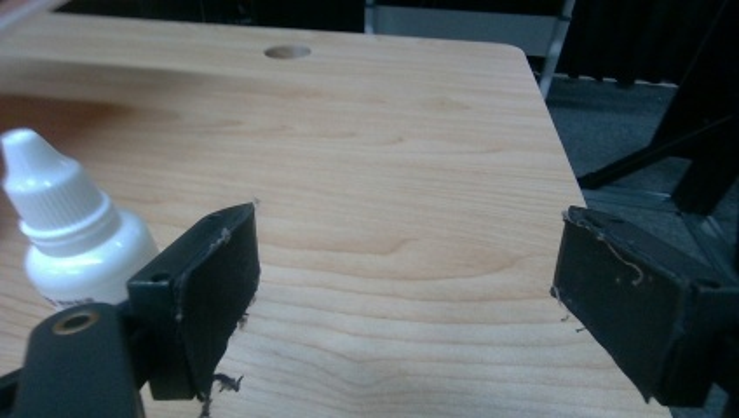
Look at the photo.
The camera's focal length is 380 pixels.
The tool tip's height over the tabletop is 5.3 centimeters.
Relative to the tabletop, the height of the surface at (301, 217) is 0.0 centimeters.
